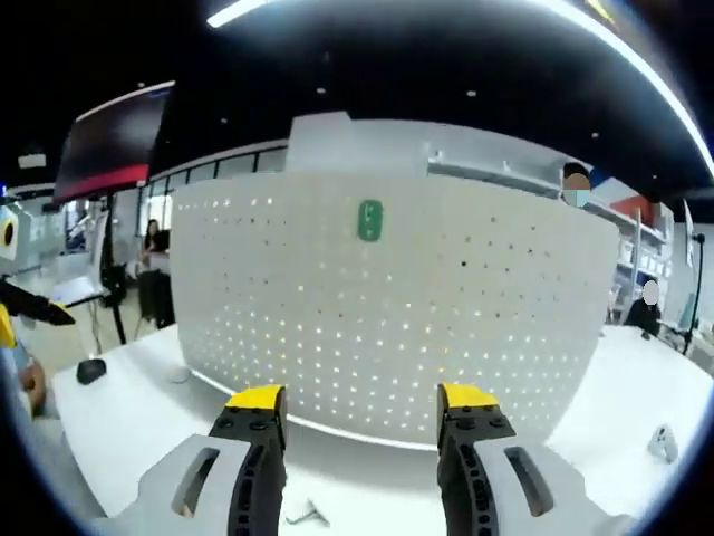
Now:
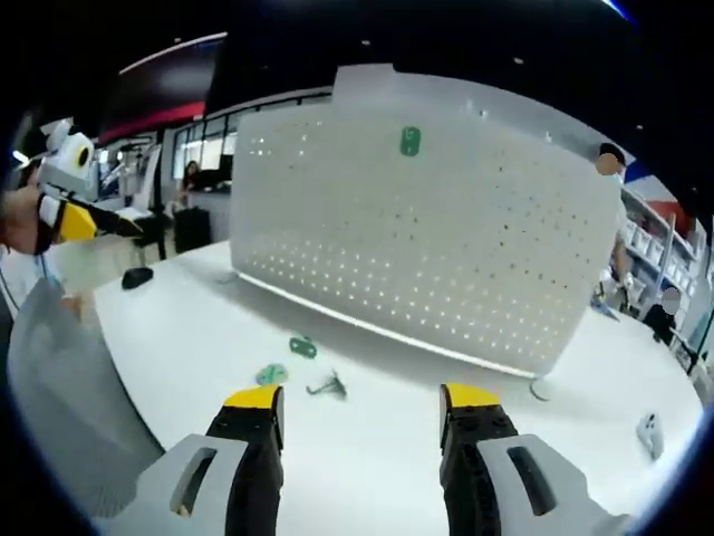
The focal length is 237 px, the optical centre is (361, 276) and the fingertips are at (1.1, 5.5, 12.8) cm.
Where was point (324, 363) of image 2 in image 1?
[298, 489]
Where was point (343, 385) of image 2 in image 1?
[323, 516]
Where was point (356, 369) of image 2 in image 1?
[336, 489]
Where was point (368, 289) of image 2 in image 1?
[337, 386]
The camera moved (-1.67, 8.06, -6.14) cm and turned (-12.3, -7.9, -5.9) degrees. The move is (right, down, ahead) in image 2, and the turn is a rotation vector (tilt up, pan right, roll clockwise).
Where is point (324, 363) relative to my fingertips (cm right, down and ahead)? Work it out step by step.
Same point in image 1: (298, 489)
Lens distortion: too large to triangulate
Depth by eye ≈ 32.1 cm
Right of the camera ≈ -5.3 cm
Down from the camera ≈ 12.5 cm
Offset = (right, down, depth) - fingertips = (-5.3, 12.5, 32.1) - (1.1, 5.5, 12.8) = (-6.4, 7.0, 19.3) cm
Between the fingers? no
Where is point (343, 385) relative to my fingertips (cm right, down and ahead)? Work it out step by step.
Same point in image 1: (323, 516)
Lens distortion: too large to triangulate
Depth by eye ≈ 27.7 cm
Right of the camera ≈ -2.3 cm
Down from the camera ≈ 13.9 cm
Offset = (right, down, depth) - fingertips = (-2.3, 13.9, 27.7) - (1.1, 5.5, 12.8) = (-3.4, 8.4, 14.9) cm
Between the fingers? no
